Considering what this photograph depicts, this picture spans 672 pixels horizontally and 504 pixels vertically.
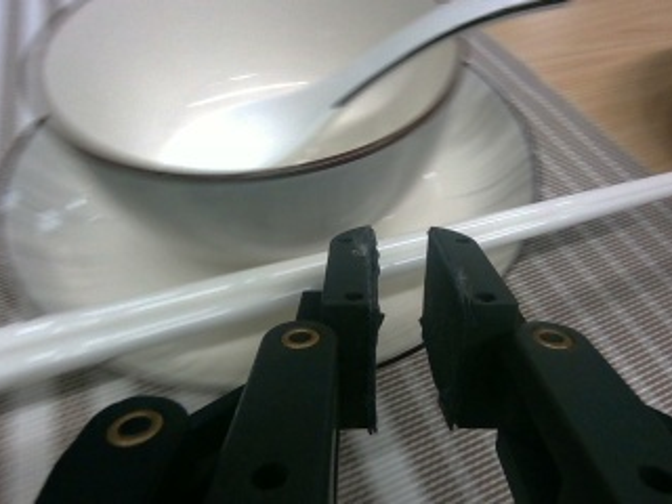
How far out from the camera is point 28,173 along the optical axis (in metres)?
0.159

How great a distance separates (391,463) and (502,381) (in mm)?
65

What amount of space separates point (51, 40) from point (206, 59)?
5.1 cm

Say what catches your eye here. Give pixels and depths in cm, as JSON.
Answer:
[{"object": "chopsticks", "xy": [561, 211], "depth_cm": 14.1}, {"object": "white spoon", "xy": [406, 53], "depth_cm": 12.5}]

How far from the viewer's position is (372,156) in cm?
9.7

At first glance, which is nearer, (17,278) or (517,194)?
(17,278)

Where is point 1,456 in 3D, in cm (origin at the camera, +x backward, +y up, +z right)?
(-13.1, -5.7, -9.3)

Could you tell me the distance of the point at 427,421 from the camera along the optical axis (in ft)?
0.432

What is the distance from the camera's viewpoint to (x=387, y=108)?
6.53 inches

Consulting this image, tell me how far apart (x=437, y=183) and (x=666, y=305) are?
3.60 inches

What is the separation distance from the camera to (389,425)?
0.132 meters

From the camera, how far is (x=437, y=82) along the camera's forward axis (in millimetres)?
130

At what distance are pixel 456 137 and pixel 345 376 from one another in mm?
139

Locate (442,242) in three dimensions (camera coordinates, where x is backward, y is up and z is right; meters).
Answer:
(-0.090, 0.002, 0.021)

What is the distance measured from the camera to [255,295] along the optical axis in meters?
0.108

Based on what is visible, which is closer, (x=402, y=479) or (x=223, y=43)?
(x=402, y=479)

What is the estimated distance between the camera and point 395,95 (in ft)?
0.535

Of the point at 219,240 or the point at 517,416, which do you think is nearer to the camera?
the point at 517,416
